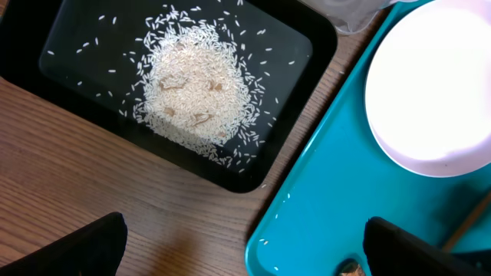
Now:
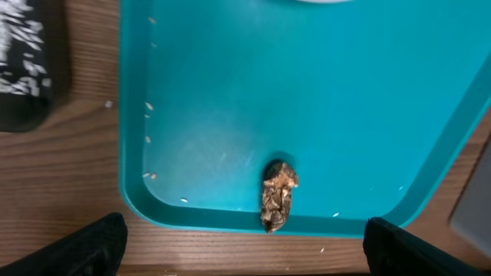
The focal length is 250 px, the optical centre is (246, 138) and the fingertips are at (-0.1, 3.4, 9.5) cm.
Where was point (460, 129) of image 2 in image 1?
out of view
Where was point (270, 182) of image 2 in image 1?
[347, 274]
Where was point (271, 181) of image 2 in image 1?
[347, 274]
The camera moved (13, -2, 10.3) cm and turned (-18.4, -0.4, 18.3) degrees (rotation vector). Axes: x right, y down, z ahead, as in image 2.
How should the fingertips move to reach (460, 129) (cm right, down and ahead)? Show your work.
Same point in image 1: out of view, so can't triangulate
Depth ≈ 23.1 cm
Right of the camera ≈ 20.1 cm
Down from the camera ≈ -0.8 cm
From the fingertips = (right, down, depth) − fingertips = (20.1, -0.8, 23.1) − (-0.1, 3.4, 9.5) = (20.2, -4.2, 13.6) cm
Between the fingers? no
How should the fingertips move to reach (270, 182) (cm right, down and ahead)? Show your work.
Same point in image 1: (347, 274)
Lens distortion: small
With the camera's turn undone = (347, 274) rotated by (18.4, 0.4, -18.3) degrees = (362, 150)
Parallax in x = 362 − 270 = 92 px
Pixels from centre = 362 − 246 = 116 px
Depth = (focal length × move right − pixels from centre × move ahead) / parallax = (250 × 13 − 116 × 10.3) / 92 = (3250 − 1194.8) / 92 = 2055.2 / 92 = 22.3 cm
Right of the camera = (x − centre x) × depth / focal length = (270 − 246) × 22.3 / 250 = 2.1 cm
Down from the camera = (y − centre y) × depth / focal length = (182 − 138) × 22.3 / 250 = 3.9 cm
From the fingertips = (right, down, depth) − fingertips = (2.1, 3.9, 22.3) − (-0.1, 3.4, 9.5) = (2.2, 0.5, 12.8) cm
Between the fingers? no
